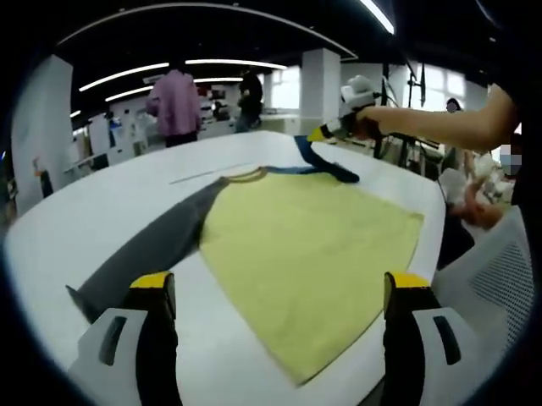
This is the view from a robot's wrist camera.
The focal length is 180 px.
What's the depth of the point at (239, 285) in this frame (centimetres)? Tell me briefly.
Answer:
It's roughly 18.3 centimeters from the lens.
the point at (251, 138) further from lens than the point at (240, 117)
Answer yes or no.
Answer:
No.
Quick one: depth of the point at (165, 292) (centimetres)? Tell me briefly.
Answer:
The depth is 7.1 centimeters.
How far into the scene is the point at (349, 118), counting from the camera (centimetres)? Tell me briefly.
Answer:
Approximately 32.2 centimeters.
